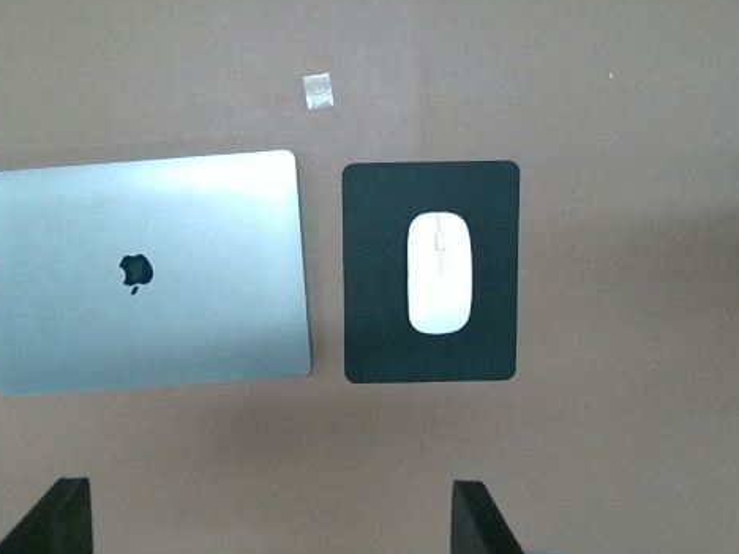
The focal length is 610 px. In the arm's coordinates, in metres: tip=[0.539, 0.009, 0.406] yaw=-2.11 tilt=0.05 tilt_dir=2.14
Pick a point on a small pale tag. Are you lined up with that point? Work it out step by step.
Small pale tag: at (315, 93)
Going straight down, the gripper lands at: (310, 271)
Offset right in the image ≈ 0.008 m
Offset up in the image ≈ 0.162 m
Image right, in the arm's axes = (cos(yaw), sin(yaw)) = (cos(-2.11), sin(-2.11)) = (-0.513, -0.858)
Image up, in the arm's axes = (-sin(yaw), cos(yaw)) = (0.858, -0.513)
Move = offset right × image right + offset up × image up = 0.008 × (-0.513, -0.858) + 0.162 × (0.858, -0.513) = (0.135, -0.090) m
Goal = tip + move = (0.539, 0.009) + (0.135, -0.090) = (0.674, -0.081) m
Length of the move = √(0.135² + (-0.090)²) = 0.162 m
Lined up (within 0.02 m)? 0.162 ≥ 0.02, so no
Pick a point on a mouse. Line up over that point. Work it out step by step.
Mouse: at (442, 272)
Going straight down, the gripper lands at: (310, 271)
Offset right in the image ≈ 0.123 m
Offset up in the image ≈ -0.003 m
Image right, in the arm's axes = (cos(yaw), sin(yaw)) = (cos(-2.11), sin(-2.11)) = (-0.513, -0.858)
Image up, in the arm's axes = (-sin(yaw), cos(yaw)) = (0.858, -0.513)
Move = offset right × image right + offset up × image up = 0.123 × (-0.513, -0.858) + (-0.003) × (0.858, -0.513) = (-0.066, -0.104) m
Goal = tip + move = (0.539, 0.009) + (-0.066, -0.104) = (0.473, -0.095) m
Length of the move = √((-0.066)² + (-0.104)²) = 0.123 m
Already lined up (within 0.02 m)? 0.123 ≥ 0.02, so no
